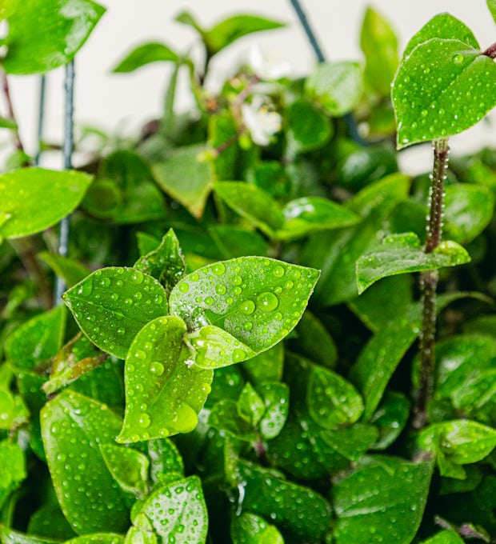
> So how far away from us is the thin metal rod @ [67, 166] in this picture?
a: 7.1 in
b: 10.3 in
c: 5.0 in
b: 10.3 in
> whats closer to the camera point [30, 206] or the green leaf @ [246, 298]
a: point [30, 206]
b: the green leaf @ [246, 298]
b: the green leaf @ [246, 298]
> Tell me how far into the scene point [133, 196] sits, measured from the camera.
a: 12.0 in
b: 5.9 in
a: 12.0 in
